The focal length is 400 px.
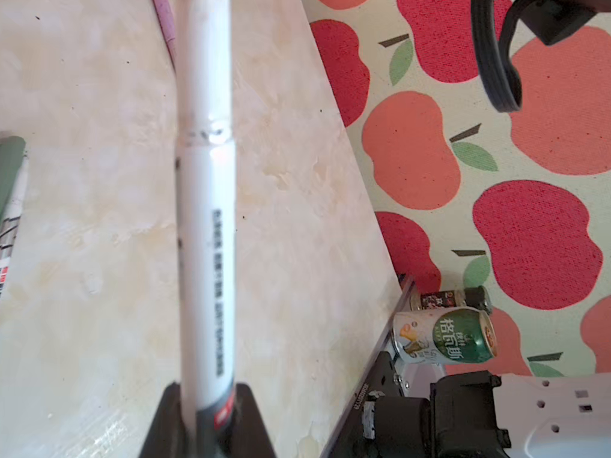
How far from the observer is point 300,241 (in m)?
0.48

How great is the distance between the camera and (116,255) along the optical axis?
25.9 cm

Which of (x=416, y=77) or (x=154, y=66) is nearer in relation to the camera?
(x=154, y=66)

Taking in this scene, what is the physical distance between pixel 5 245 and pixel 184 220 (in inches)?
7.26

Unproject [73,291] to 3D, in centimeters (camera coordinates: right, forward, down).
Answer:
(-14.1, 22.8, 3.7)

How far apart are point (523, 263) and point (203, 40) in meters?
0.74

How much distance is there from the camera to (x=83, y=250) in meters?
0.24

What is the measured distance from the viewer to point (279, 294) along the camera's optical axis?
0.42 meters

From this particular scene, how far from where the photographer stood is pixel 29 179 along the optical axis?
212 mm

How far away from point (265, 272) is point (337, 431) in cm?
17.8

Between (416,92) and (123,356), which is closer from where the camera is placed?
(123,356)

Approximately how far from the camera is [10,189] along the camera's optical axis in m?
0.19

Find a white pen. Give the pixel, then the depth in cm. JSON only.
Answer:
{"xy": [205, 194], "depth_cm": 6.5}

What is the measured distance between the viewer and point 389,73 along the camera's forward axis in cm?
69.2

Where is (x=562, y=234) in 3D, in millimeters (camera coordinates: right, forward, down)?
(346, 683, -1)

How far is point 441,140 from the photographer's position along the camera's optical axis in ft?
2.29

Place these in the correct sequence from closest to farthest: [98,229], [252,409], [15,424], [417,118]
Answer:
[252,409] → [15,424] → [98,229] → [417,118]

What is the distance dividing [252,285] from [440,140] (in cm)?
44.4
